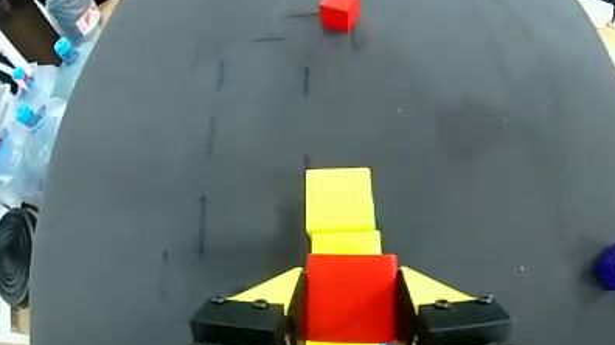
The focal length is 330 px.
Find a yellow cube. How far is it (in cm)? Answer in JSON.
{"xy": [337, 191], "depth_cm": 15.0}
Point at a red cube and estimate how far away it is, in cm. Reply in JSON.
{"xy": [340, 5], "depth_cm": 29.2}
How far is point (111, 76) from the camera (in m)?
0.299
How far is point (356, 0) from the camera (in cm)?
29.9
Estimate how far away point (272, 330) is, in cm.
6.9
